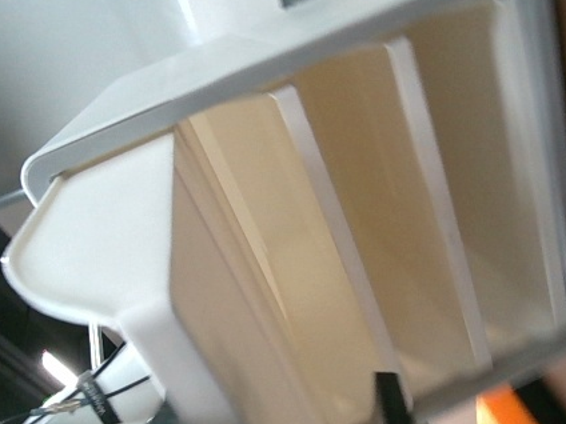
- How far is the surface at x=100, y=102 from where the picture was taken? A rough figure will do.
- The camera is 38 centimetres from the surface at x=100, y=102.
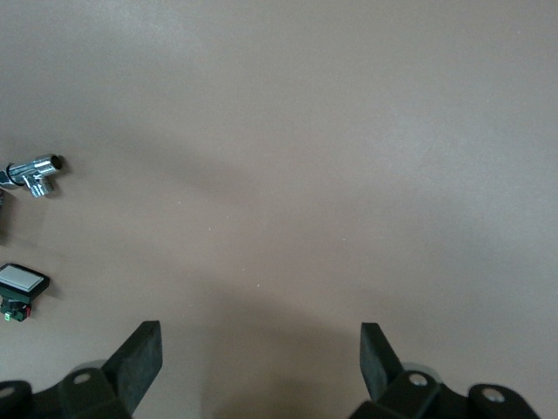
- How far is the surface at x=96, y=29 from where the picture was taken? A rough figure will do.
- The camera is 31 centimetres from the surface at x=96, y=29.
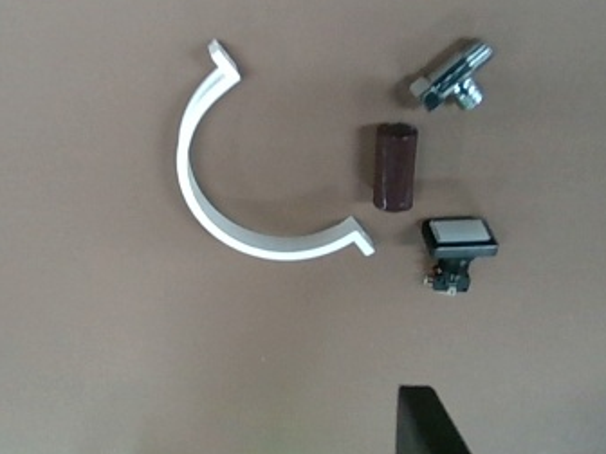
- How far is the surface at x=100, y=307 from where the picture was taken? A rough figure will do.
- The camera is 57 centimetres from the surface at x=100, y=307.
